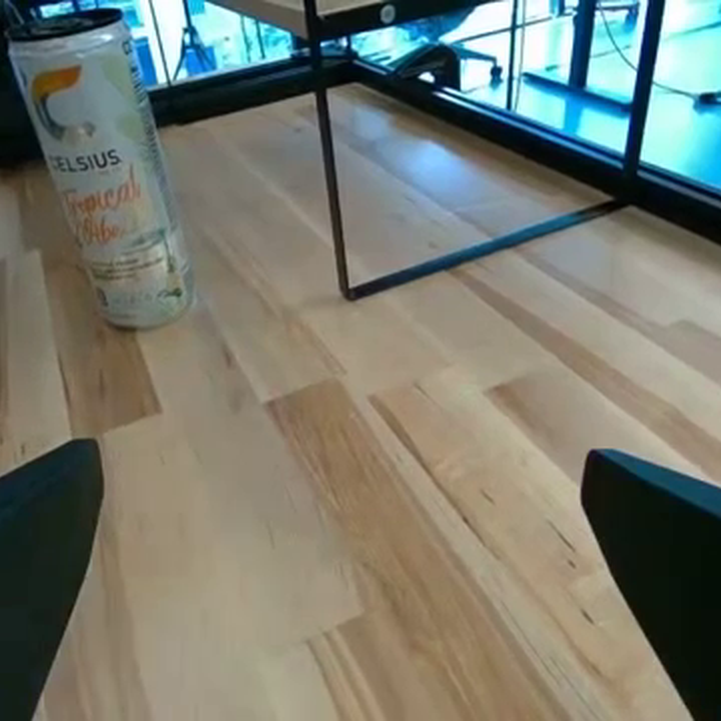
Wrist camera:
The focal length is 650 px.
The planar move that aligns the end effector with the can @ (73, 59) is 4.2 inches to the left and 3.2 inches up.
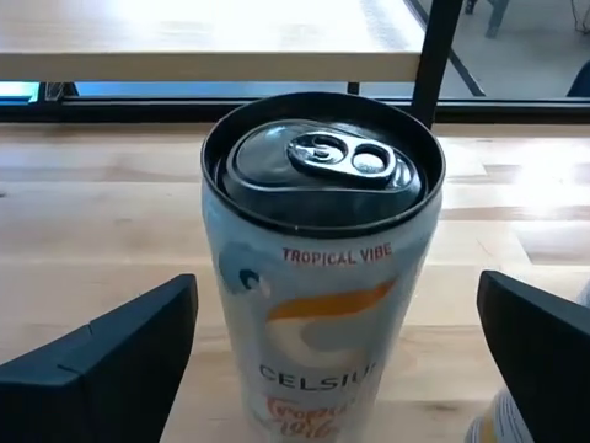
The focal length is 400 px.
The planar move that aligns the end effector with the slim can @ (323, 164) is 0.2 inches to the left and 1.4 inches up.
